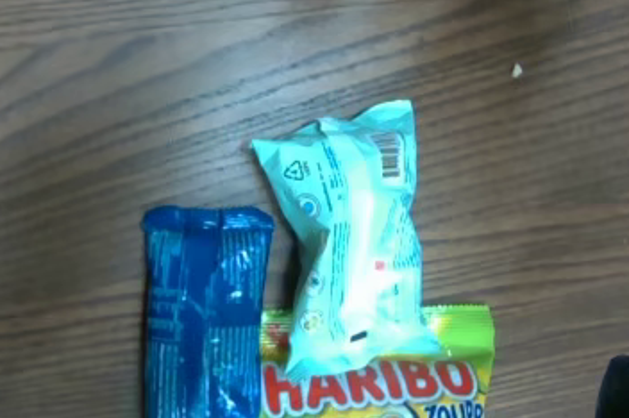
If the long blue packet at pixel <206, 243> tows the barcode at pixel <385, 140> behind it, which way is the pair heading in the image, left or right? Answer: left
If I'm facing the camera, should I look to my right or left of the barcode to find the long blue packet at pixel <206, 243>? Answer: right
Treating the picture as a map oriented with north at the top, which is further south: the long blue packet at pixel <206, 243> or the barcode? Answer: the long blue packet
